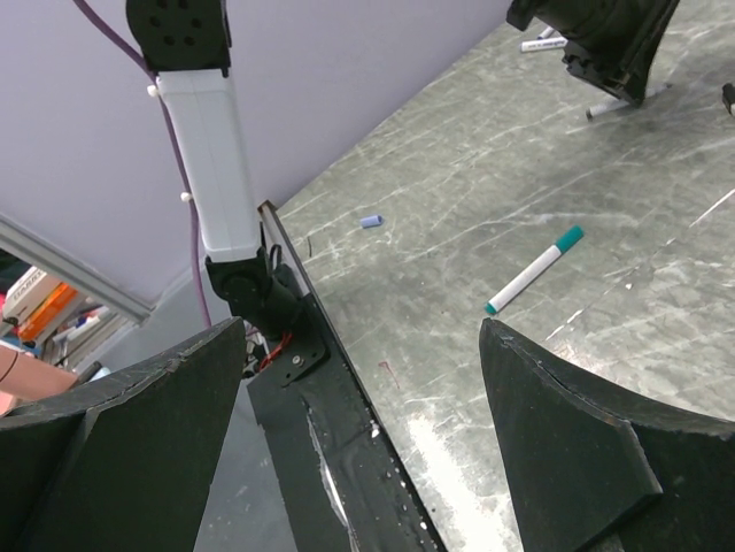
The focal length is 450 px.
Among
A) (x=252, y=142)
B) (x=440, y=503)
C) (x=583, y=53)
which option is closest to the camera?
(x=440, y=503)

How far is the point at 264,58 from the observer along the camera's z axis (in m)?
0.680

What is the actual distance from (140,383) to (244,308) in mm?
439

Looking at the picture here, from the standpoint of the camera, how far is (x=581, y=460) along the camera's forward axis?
7.4 cm

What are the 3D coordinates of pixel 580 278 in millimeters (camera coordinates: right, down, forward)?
(191, 5, 421)

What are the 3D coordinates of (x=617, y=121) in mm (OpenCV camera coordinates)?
(273, -173, 507)

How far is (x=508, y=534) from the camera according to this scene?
332 mm

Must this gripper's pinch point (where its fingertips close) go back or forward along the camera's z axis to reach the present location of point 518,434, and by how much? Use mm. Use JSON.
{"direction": "back", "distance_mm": 42}

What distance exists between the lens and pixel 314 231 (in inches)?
27.14

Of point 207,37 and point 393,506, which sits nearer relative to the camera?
point 207,37

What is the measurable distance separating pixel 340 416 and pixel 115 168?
0.512 metres

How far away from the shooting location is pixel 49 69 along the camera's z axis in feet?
1.902

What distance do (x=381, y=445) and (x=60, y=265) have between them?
23.12 inches

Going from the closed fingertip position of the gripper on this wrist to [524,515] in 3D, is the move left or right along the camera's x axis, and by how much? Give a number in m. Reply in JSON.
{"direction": "right", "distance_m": 0.040}

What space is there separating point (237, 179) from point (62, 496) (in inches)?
15.35

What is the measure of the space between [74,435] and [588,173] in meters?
0.519

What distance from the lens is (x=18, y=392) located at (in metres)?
0.723

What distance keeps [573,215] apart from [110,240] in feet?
2.241

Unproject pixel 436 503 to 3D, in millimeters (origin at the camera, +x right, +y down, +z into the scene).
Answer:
(50, 190, 372)

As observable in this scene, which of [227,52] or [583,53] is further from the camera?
[583,53]

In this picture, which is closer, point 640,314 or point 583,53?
point 640,314

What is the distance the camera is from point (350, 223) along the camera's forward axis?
653 mm

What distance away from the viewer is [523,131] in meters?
0.577

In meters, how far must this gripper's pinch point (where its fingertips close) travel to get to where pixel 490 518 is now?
0.275

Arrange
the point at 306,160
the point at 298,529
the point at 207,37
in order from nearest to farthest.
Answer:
the point at 207,37 < the point at 298,529 < the point at 306,160

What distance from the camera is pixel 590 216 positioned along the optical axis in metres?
0.454

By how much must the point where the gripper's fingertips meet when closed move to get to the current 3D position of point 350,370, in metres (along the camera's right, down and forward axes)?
(-0.023, 0.090, 0.355)
